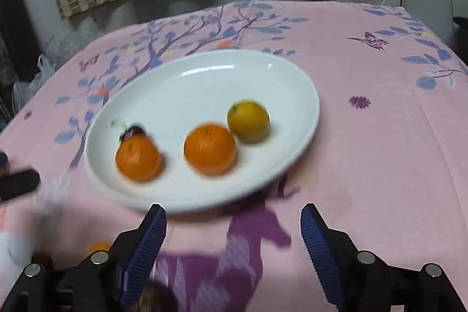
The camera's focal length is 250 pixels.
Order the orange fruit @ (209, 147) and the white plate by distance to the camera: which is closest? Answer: the orange fruit
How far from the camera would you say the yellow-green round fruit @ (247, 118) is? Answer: 22.0 centimetres
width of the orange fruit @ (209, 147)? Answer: 4.5 centimetres
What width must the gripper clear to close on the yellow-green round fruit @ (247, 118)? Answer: 3.8 centimetres
